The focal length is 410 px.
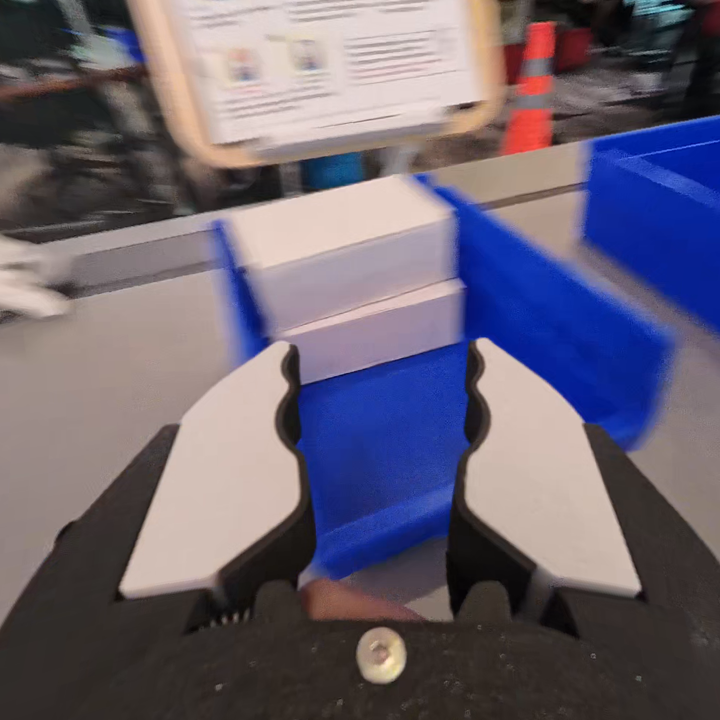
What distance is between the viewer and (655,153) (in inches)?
17.16

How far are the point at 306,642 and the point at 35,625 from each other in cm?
3.8

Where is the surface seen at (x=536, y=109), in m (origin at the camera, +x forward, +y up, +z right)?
(1.734, 1.076, 0.777)

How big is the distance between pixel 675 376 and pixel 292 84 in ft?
1.441

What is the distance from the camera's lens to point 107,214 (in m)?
2.447

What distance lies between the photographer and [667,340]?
19.5 cm

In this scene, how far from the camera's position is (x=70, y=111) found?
84.30 inches

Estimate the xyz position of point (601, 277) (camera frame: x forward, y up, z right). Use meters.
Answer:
(0.409, 0.085, 0.255)

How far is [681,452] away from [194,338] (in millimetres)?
419

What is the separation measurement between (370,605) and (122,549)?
0.158m

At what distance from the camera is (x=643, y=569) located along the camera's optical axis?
0.058 meters

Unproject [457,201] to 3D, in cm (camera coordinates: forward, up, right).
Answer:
(34.7, 13.5, 8.7)

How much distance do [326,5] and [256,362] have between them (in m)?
0.452

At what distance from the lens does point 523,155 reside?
2.246 feet

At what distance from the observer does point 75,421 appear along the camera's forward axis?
1.155ft

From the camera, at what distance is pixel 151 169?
8.839 ft

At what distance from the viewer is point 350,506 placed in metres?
0.261

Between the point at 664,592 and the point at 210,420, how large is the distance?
8.9cm
